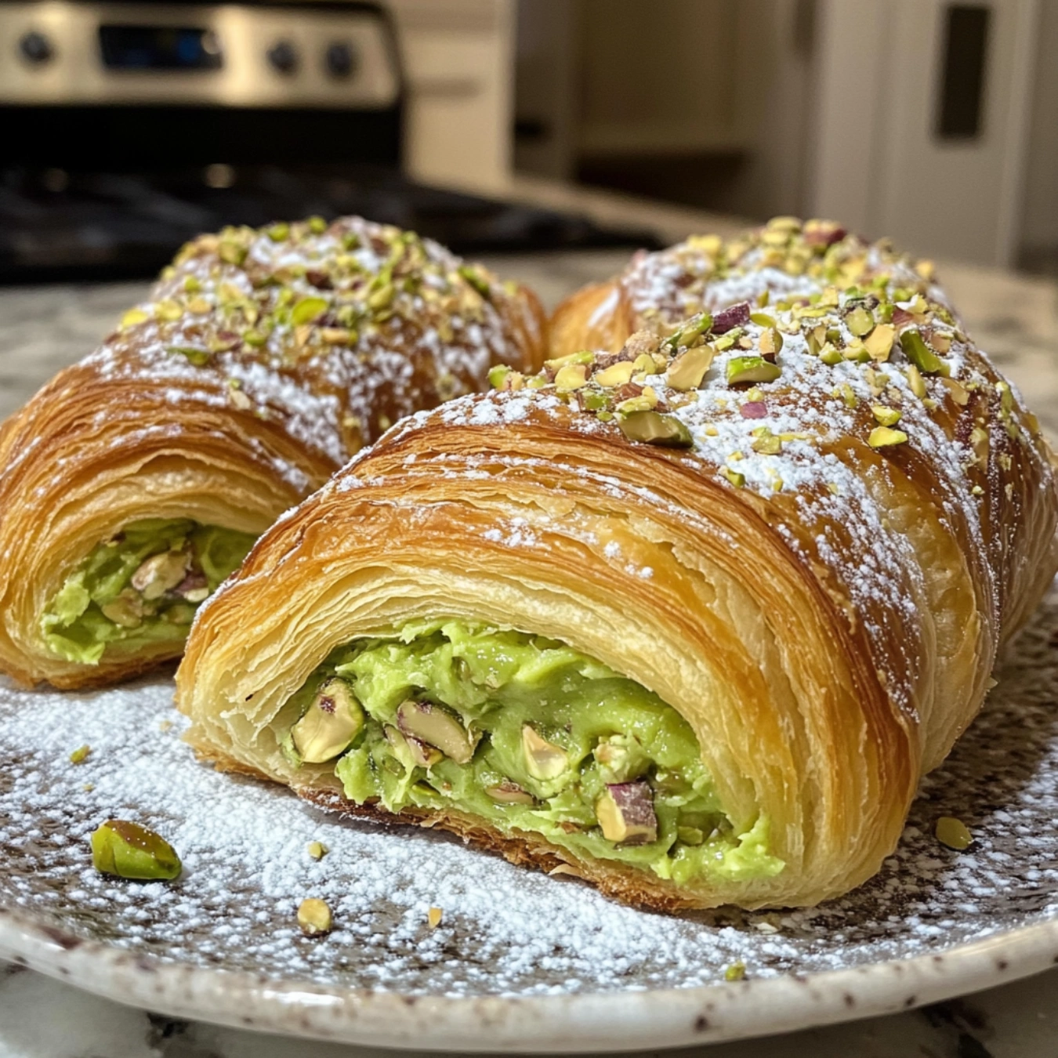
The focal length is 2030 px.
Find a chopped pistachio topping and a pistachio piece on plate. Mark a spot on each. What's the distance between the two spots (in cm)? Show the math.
Chopped pistachio topping: at (656, 429), depth ≈ 28.9 cm
Pistachio piece on plate: at (132, 852), depth ≈ 28.4 cm
Gap in the image plane ≈ 9.4 cm
Depth gap = 28.9 − 28.4 = 0.5 cm
Total distance = √(gap in the image plane² + depth gap²) = √(9.4² + 0.5²) = 9.4 cm
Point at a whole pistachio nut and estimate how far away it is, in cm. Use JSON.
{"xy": [328, 722], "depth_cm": 31.0}
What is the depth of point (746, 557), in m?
0.280
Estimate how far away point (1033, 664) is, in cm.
35.4
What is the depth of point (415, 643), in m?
0.307
